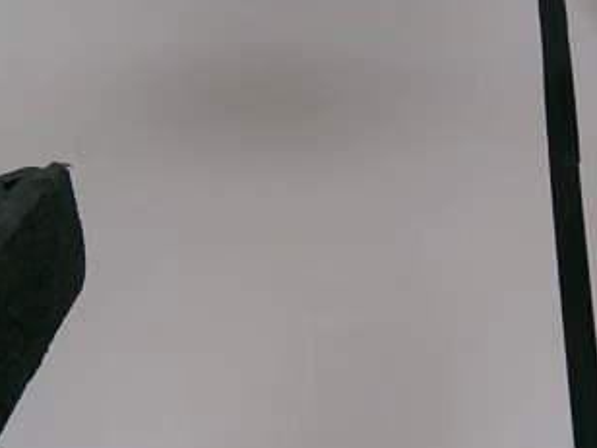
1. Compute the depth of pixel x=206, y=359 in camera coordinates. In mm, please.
Roughly 445 mm.
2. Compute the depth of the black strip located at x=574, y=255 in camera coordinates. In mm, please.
Roughly 439 mm.
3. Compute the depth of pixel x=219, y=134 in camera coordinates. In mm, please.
Roughly 488 mm.
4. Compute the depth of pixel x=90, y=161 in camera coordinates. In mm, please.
Roughly 491 mm.
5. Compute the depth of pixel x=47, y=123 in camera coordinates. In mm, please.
Roughly 503 mm.
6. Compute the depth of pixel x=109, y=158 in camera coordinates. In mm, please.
Roughly 490 mm.
